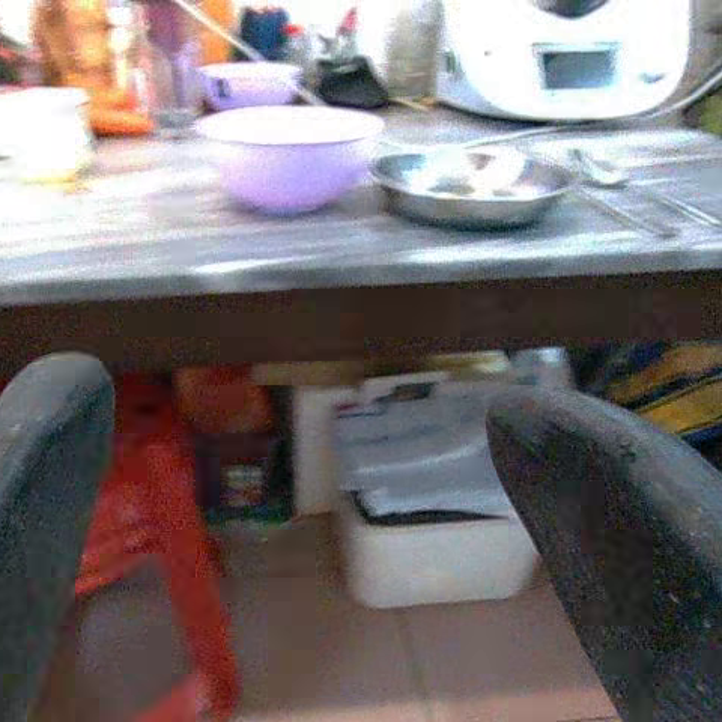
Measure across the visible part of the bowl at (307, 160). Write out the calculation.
Real size ≈ 12.1 cm
Edge pixels: (212, 160), (372, 160)
Size in the image = 372 − 212 = 160 px
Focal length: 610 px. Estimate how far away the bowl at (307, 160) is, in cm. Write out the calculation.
Depth = focal length × real size ÷ size in the image = 610 × 12.1 ÷ 160 = 46.1 cm
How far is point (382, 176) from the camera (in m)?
0.472
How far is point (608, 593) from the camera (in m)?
0.075
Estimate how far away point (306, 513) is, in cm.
116.8
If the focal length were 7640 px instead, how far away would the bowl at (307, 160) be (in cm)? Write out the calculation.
Depth = focal length × real size ÷ size in the image = 7640 × 12.1 ÷ 160 = 577.8 cm
